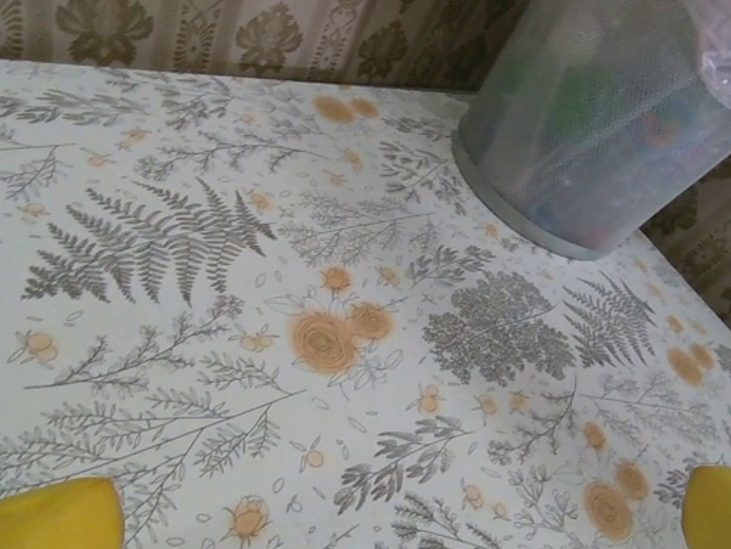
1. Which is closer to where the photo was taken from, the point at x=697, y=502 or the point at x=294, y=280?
the point at x=697, y=502
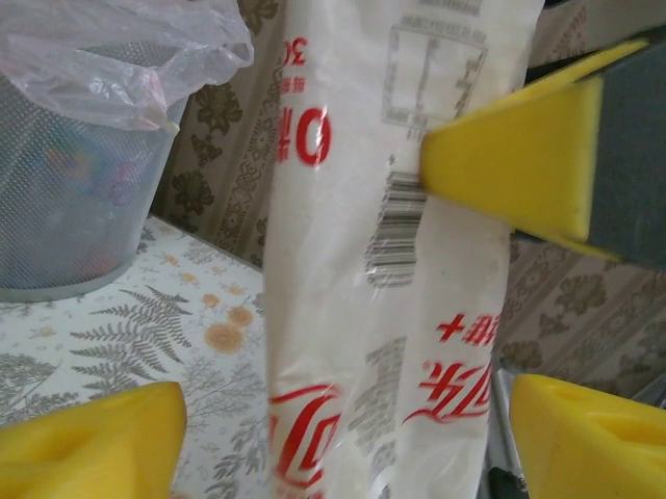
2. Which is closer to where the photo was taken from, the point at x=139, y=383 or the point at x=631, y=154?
the point at x=631, y=154
